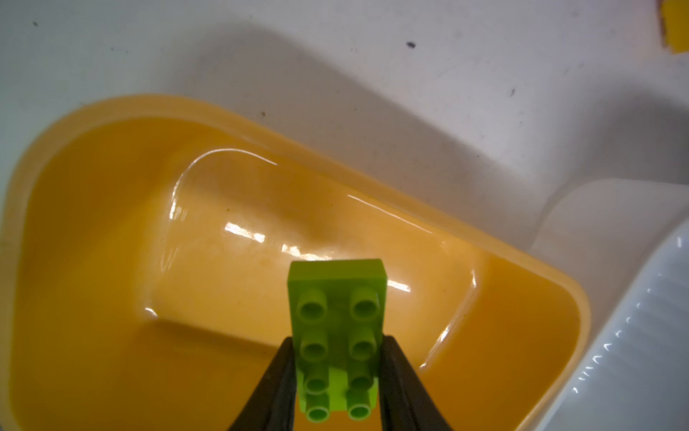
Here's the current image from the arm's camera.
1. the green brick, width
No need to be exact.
Approx. 3 cm
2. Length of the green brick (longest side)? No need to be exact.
Approx. 6 cm
